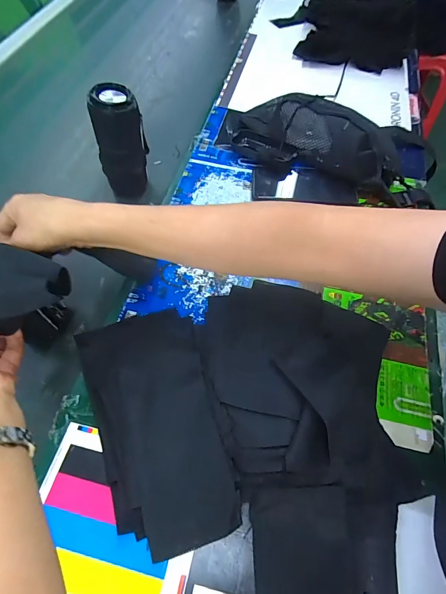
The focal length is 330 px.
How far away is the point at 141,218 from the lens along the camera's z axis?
0.295 meters

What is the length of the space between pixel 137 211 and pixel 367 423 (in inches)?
12.02

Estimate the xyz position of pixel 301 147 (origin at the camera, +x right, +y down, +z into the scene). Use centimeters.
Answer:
(12.7, -24.4, 52.8)

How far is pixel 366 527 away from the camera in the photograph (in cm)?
29.4

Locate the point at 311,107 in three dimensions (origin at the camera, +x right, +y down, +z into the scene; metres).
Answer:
(0.137, -0.295, 0.508)

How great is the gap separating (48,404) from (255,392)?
0.235 meters

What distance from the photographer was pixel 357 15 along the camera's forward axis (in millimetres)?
627

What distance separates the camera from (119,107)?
0.403 metres

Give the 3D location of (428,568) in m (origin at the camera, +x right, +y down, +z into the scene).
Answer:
(0.153, 0.202, 0.242)

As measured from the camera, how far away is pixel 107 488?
0.313 metres

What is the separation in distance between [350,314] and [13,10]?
1.561 meters

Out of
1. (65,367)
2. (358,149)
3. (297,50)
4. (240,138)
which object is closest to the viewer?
(65,367)

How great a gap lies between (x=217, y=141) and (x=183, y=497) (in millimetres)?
532

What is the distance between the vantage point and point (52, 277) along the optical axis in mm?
274

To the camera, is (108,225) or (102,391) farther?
(102,391)

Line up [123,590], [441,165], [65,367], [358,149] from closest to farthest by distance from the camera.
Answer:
[123,590]
[65,367]
[358,149]
[441,165]

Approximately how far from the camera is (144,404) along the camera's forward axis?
32.6 cm

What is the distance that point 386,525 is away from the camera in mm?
297

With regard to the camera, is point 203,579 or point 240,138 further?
point 240,138

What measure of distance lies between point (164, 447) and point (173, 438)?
0.012 meters

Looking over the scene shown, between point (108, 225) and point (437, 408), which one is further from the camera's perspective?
point (437, 408)

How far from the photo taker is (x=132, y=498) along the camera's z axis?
0.948 feet

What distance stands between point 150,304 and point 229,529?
0.824ft
